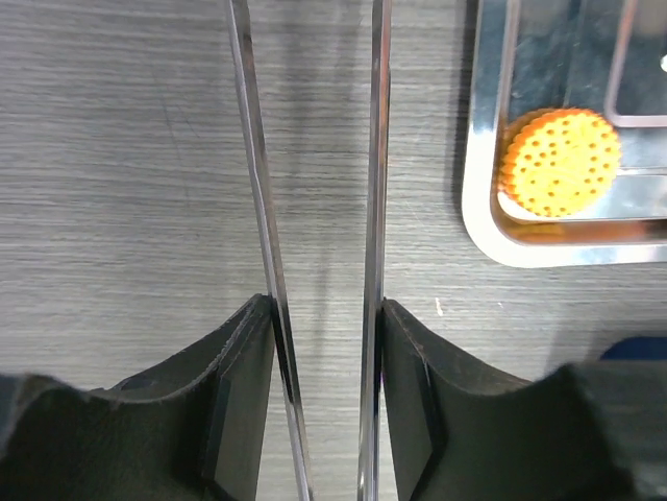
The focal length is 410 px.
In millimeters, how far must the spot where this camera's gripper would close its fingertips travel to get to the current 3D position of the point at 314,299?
57

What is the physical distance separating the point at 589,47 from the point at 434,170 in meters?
0.08

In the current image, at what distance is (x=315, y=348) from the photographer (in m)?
0.21

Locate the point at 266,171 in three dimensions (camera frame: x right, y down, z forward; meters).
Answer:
(-0.030, -0.036, 0.182)

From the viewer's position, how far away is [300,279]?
20.1 centimetres

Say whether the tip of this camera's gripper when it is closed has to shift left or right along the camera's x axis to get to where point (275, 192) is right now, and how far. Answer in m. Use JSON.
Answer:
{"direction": "left", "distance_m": 0.023}

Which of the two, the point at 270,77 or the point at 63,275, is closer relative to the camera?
the point at 270,77

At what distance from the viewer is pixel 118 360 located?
0.21 metres

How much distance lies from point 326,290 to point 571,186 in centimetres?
12.1

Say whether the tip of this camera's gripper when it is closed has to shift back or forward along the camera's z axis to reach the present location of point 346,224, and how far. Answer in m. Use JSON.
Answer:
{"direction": "forward", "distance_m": 0.043}

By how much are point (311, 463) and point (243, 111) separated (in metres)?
0.20

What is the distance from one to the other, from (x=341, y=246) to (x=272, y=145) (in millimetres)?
56

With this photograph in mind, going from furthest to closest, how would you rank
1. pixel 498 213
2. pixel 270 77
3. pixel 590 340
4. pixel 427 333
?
pixel 590 340, pixel 498 213, pixel 270 77, pixel 427 333

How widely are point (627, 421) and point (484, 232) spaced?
16.2cm

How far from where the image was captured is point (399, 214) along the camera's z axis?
0.630 ft

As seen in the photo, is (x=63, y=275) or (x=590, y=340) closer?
(x=63, y=275)

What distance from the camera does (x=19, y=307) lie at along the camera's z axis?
0.20m

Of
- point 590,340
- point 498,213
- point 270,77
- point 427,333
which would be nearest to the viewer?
point 427,333

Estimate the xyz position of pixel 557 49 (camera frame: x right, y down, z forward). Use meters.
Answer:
(0.093, -0.085, 0.170)

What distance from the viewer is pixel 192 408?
60mm

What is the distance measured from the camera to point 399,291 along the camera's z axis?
20.6cm

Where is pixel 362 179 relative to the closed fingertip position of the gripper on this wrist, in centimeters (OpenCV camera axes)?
(1.6, -5.1, 3.6)

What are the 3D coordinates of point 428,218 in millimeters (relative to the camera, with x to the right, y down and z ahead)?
(45, -16, 193)

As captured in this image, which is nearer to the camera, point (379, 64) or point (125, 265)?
point (379, 64)

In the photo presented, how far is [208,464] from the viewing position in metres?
0.07

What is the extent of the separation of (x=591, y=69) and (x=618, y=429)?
19.0cm

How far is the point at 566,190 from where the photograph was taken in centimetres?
18.0
